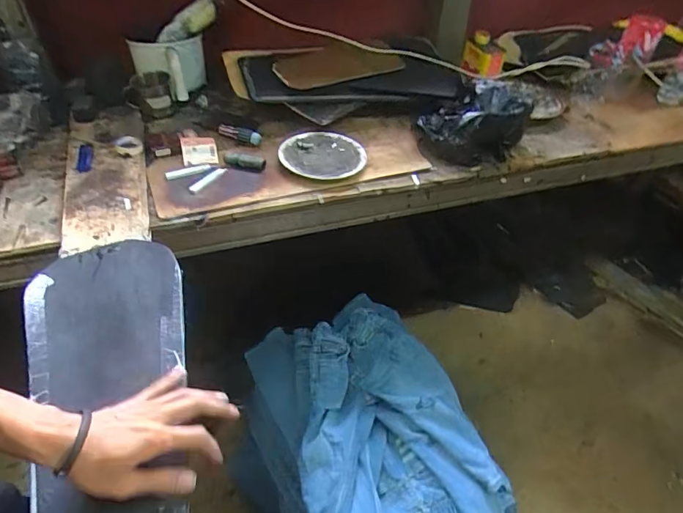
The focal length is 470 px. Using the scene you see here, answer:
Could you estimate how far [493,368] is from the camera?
5.032ft

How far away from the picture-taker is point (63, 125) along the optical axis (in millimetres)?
937

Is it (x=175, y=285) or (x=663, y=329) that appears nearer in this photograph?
(x=175, y=285)

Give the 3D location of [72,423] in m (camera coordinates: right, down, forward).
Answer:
(-0.250, 0.156, 0.435)

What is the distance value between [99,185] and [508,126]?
797mm

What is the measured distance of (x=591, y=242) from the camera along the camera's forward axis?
6.041 ft

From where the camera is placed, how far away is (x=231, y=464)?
49.58 inches

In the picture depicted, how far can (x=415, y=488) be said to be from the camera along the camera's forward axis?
0.88 m

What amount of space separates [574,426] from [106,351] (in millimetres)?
1350

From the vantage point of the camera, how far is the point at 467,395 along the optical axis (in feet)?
4.87

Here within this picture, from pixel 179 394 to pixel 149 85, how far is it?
0.70 m

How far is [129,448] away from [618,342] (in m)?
1.64

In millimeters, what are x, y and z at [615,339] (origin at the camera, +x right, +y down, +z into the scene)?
(946, 287, 1617)

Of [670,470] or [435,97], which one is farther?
[670,470]

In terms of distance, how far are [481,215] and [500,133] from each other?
66.6cm

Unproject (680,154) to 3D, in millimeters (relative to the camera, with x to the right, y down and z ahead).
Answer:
(846, -255, 1168)

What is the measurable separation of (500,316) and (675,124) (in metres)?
0.79

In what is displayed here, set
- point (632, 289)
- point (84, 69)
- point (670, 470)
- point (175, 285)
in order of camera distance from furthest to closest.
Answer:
point (632, 289)
point (670, 470)
point (84, 69)
point (175, 285)

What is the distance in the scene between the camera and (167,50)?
944 mm

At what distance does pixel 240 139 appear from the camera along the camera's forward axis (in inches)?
37.33

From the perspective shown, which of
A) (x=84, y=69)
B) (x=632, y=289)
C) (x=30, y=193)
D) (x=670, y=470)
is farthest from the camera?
(x=632, y=289)

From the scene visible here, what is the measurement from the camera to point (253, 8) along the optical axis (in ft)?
3.08

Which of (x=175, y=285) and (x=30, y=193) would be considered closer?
(x=175, y=285)
